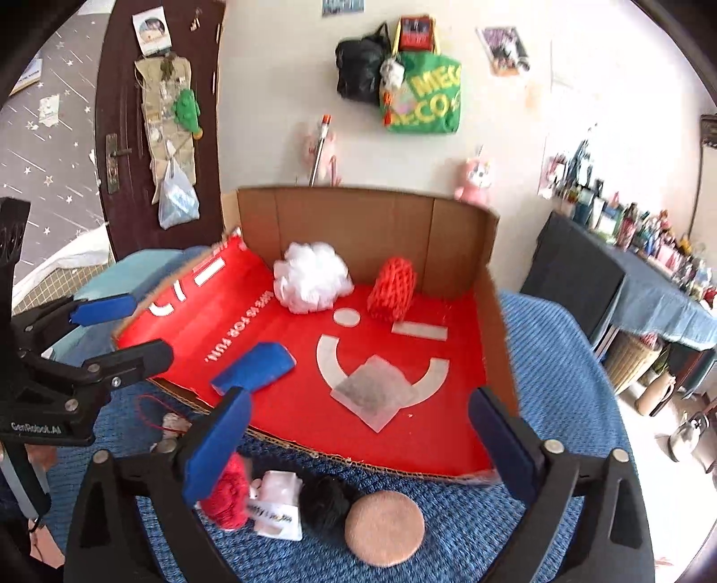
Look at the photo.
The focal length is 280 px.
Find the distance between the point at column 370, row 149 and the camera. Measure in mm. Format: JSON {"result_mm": 1119}
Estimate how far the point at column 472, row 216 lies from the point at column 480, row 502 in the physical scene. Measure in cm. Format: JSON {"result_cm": 29.4}
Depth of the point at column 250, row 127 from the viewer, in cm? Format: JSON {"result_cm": 115.1}
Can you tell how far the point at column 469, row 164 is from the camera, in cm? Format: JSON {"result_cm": 101.3}
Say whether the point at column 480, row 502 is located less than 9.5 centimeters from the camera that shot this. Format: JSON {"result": false}
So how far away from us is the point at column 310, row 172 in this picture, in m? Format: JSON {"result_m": 1.168}
